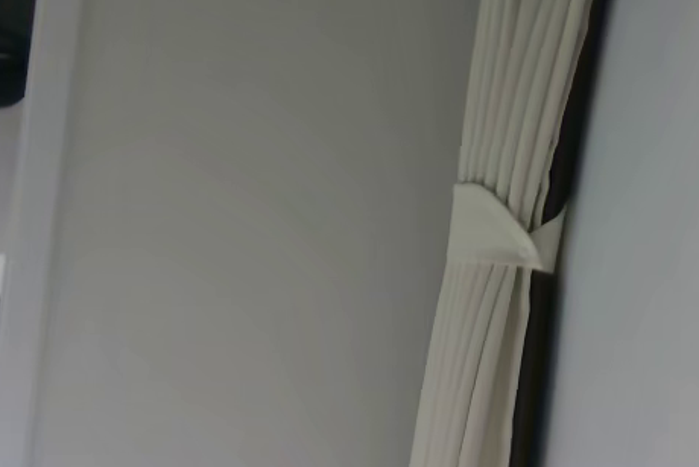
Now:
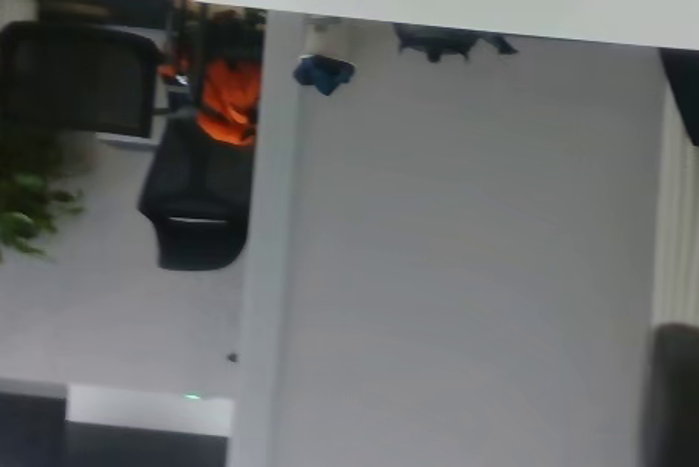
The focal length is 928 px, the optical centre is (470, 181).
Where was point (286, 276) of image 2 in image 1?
[77, 81]
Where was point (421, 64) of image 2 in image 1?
out of view
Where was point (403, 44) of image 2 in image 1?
out of view
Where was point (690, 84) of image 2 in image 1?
out of view
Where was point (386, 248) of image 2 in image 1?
[192, 59]
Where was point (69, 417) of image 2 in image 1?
out of view
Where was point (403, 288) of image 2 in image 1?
[209, 102]
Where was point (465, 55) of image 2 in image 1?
out of view
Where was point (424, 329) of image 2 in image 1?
[231, 145]
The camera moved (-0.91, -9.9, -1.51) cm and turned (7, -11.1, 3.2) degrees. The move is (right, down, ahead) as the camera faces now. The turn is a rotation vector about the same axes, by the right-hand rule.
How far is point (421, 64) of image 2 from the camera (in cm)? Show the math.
Same point in image 1: out of view, so can't triangulate
Estimated depth ≈ 149.8 cm
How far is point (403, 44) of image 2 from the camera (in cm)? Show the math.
Same point in image 1: out of view, so can't triangulate
Estimated depth ≈ 148.5 cm
